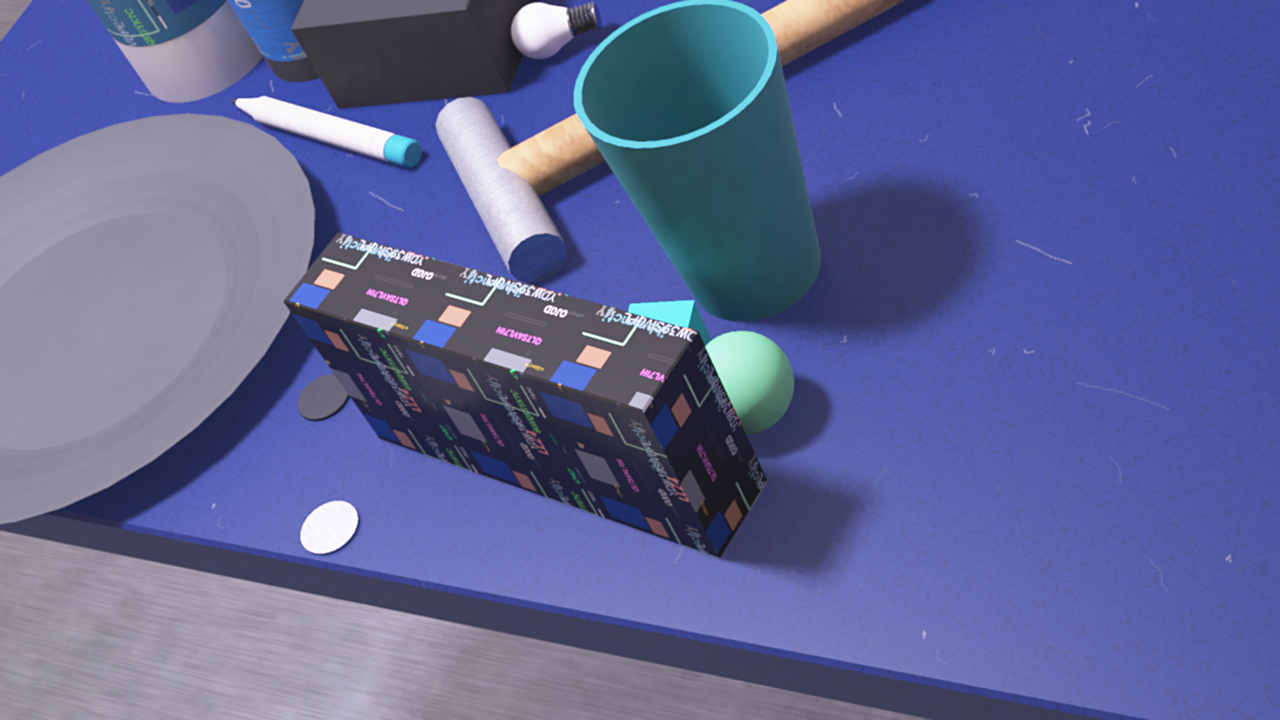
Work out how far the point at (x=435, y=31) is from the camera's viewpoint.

34.9 in

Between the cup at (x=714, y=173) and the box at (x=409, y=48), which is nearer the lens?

The cup

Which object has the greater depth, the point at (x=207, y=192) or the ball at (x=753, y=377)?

The point at (x=207, y=192)

